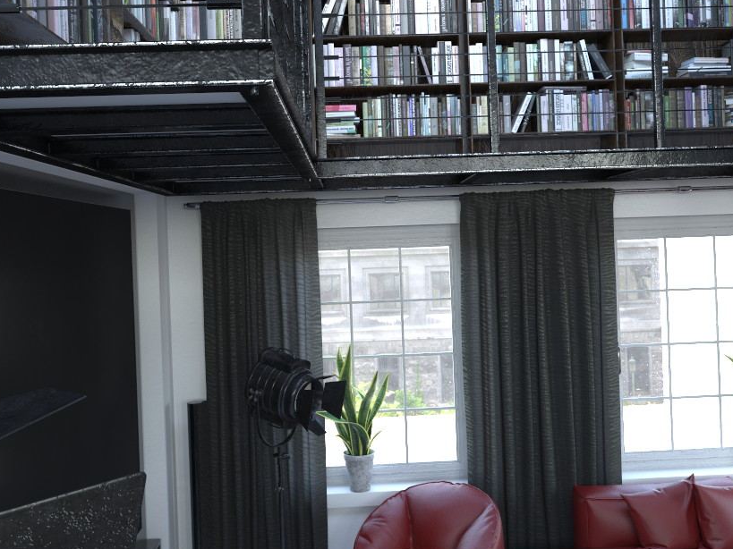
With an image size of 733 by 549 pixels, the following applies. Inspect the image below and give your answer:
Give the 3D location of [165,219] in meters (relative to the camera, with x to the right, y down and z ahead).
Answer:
(-1.20, -0.33, 4.74)

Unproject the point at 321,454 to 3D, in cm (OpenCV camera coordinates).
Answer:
(-26, 107, 478)

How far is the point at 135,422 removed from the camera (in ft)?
14.5

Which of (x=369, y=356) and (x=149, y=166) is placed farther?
(x=369, y=356)

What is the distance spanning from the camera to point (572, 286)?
475cm

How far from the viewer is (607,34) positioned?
458 centimetres

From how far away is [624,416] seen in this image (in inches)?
198

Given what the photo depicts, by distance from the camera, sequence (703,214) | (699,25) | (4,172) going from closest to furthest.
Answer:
(4,172), (699,25), (703,214)

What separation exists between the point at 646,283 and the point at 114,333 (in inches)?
126

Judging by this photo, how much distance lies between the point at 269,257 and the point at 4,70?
3079mm

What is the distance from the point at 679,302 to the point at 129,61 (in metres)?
4.23

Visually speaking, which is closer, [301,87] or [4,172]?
[4,172]

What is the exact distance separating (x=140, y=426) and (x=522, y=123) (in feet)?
9.11

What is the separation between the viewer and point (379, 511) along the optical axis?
453 cm

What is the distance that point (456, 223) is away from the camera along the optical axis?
4.84 metres

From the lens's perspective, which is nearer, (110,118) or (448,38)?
(110,118)

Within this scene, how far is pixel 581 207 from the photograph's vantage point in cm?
472

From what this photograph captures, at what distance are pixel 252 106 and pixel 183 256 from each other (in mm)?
3043

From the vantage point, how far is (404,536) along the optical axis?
4433 millimetres

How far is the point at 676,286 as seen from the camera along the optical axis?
5.01 m

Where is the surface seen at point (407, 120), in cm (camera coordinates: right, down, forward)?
(24, -89, 454)

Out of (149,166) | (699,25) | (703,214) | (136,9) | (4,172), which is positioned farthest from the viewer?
(703,214)

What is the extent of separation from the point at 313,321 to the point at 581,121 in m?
1.96
